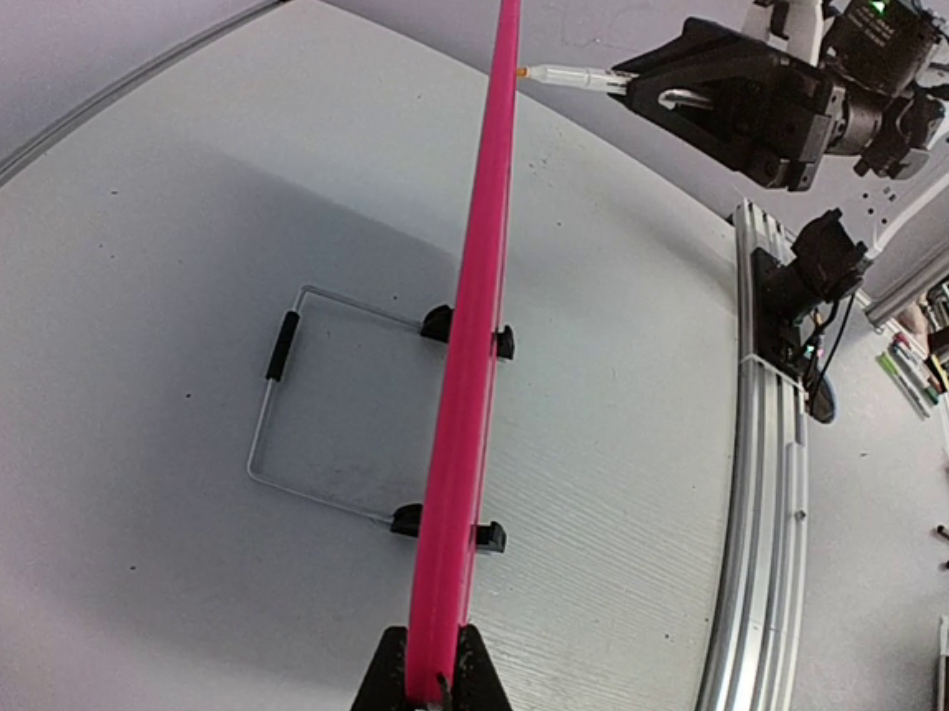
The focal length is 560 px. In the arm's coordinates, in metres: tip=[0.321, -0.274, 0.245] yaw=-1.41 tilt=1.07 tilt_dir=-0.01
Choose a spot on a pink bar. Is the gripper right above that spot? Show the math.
Pink bar: pixel (441, 574)
Spot straight below the gripper: (311, 675)
Error right in the image: about -0.010 m (measured parallel to the ground, though from here the point appears right of the landing spot)
Error up in the image: about 0.006 m
Image right, in the arm's axes = (cos(yaw), sin(yaw)) = (cos(-1.41), sin(-1.41)) = (0.160, -0.987)
Image up, in the arm's axes = (-sin(yaw), cos(yaw)) = (0.987, 0.160)
Move = error right * image right + error up * image up = -0.010 * (0.160, -0.987) + 0.006 * (0.987, 0.160) = (0.004, 0.011) m
New position = tip + move = (0.321, -0.274) + (0.004, 0.011) = (0.325, -0.263) m
Length of the move = sqrt(0.004^2 + 0.011^2) = 0.012 m
Lined up (within 0.02 m)? 0.012 < 0.02, so yes
